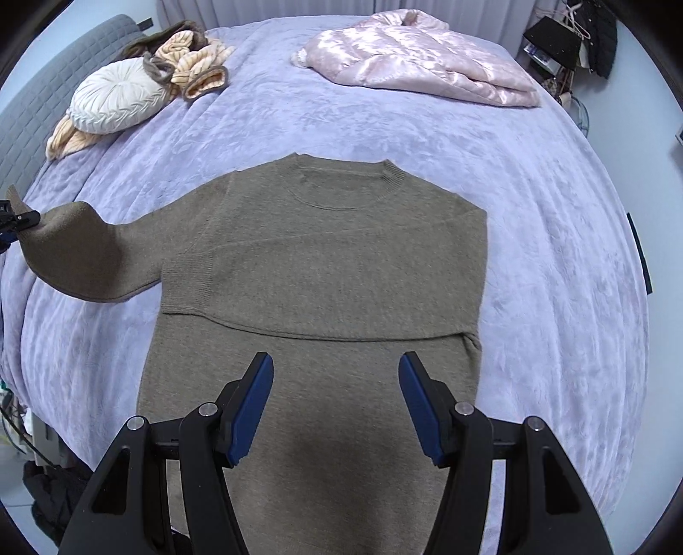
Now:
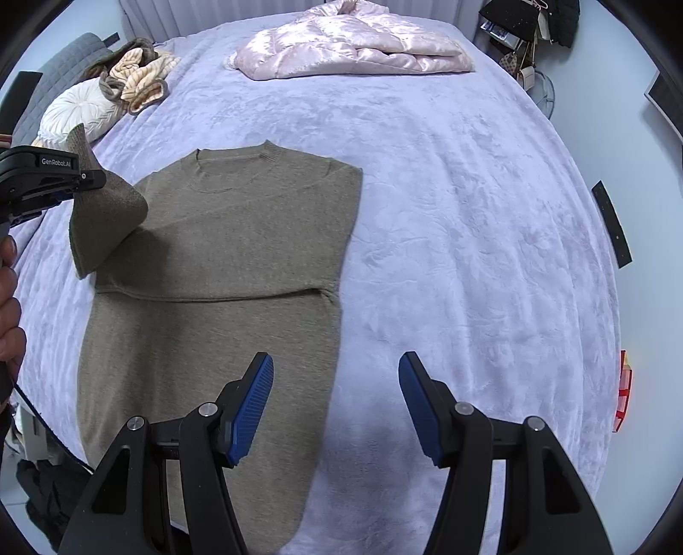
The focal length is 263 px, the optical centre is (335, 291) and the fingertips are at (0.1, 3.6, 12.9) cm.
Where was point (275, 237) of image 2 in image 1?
[417, 275]
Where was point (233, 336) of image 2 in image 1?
[377, 379]
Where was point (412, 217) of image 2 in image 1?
[523, 263]
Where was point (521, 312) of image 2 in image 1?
[594, 350]
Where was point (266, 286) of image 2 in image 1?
[417, 329]
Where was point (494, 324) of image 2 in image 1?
[578, 361]
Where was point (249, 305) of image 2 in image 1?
[393, 347]
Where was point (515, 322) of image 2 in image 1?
[590, 358]
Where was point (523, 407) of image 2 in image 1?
[590, 426]
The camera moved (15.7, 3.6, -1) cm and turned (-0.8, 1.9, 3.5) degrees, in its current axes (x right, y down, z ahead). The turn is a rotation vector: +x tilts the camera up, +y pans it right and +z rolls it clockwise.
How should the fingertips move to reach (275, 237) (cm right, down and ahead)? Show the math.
In image 1: (417, 275)
Lens distortion: small
With the camera's turn undone = (417, 275) rotated by (0.8, -1.9, -3.5) degrees = (406, 267)
Shift in x = 406 - 275 = 131 px
Pixels from centre = 406 - 335 = 71 px
Depth = (focal length · move right - pixels from centre · move ahead) / shift = (263 · 15.7 - 71 · (-1)) / 131 = (4129.1 - (-71)) / 131 = 4200.1 / 131 = 32.1 cm
Right of the camera ≈ -7.5 cm
Down from the camera ≈ -6.8 cm
From the fingertips = (right, down, depth) - fingertips = (-7.5, -6.8, 32.1) - (0.1, 3.6, 12.9) = (-7.6, -10.4, 19.2) cm
Between the fingers? no
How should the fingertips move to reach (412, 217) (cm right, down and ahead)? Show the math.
In image 1: (523, 263)
Lens distortion: too large to triangulate
Estimated depth ≈ 31.9 cm
Right of the camera ≈ 10.0 cm
Down from the camera ≈ -9.5 cm
From the fingertips = (right, down, depth) - fingertips = (10.0, -9.5, 31.9) - (0.1, 3.6, 12.9) = (9.9, -13.1, 19.0) cm
Between the fingers? no
